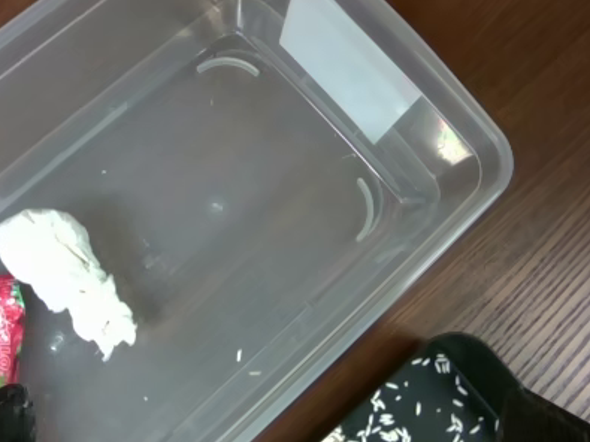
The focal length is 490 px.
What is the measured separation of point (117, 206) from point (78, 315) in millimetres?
69

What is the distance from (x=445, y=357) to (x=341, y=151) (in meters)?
0.138

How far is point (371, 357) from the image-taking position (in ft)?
0.944

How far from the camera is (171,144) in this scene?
0.964ft

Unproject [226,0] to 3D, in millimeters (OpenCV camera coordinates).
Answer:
(-43, -138, 303)

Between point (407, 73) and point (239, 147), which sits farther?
point (239, 147)

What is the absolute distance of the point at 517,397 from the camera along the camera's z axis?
0.300 ft

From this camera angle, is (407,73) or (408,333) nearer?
(407,73)

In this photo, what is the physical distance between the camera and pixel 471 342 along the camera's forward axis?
28.4cm

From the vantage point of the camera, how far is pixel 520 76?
33.1 centimetres

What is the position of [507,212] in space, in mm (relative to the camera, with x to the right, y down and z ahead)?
(133, -5, 313)

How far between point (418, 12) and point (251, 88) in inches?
5.00

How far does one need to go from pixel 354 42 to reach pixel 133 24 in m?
0.115

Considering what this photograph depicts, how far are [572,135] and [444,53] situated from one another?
9.9cm

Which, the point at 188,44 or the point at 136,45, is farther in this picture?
the point at 188,44

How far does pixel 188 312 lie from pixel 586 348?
241mm

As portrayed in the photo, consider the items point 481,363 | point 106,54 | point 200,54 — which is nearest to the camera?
point 106,54

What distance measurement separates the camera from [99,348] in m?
0.268

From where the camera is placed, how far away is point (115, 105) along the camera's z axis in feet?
0.955

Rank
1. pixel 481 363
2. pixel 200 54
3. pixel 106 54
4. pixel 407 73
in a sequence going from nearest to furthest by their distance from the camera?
pixel 407 73 → pixel 106 54 → pixel 481 363 → pixel 200 54

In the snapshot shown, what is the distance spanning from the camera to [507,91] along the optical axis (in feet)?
1.077

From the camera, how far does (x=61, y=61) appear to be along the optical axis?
9.03 inches

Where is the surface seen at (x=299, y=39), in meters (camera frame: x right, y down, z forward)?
(0.002, -0.099, 0.267)
